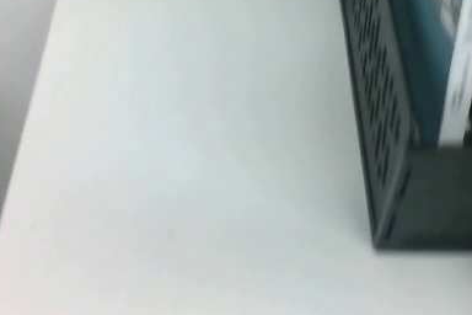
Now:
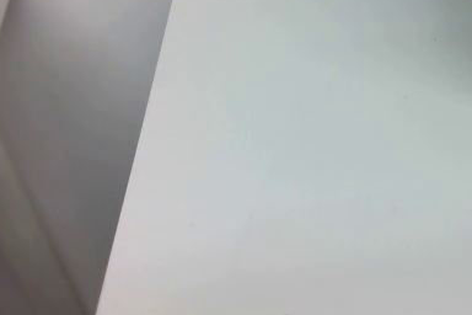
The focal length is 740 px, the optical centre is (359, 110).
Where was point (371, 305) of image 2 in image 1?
out of view
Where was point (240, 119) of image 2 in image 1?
[104, 234]
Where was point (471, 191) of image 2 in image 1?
out of view
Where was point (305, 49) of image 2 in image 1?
[179, 146]
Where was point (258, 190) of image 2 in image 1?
out of view
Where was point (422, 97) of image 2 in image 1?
[289, 220]
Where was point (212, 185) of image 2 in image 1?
out of view
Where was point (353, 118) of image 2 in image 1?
[219, 241]
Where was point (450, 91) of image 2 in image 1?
[317, 214]
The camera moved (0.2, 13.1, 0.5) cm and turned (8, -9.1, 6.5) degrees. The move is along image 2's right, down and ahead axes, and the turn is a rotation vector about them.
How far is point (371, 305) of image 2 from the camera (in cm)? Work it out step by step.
In image 1: out of view, so can't triangulate
Depth by eye: about 30.8 cm
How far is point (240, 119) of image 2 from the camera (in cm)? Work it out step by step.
In image 1: (104, 234)
Lens distortion: small
With the camera's turn undone = (104, 234) rotated by (-8, 9.1, -6.5) degrees = (244, 358)
Disparity in y = 358 - 119 = 239 px
Pixels from centre = 358 - 110 = 248 px
Depth = (focal length * move down - pixels from centre * move ahead) / disparity = (740 * 13.1 - 248 * 0.5) / 239 = (9694 - 124) / 239 = 9570 / 239 = 40.0 cm
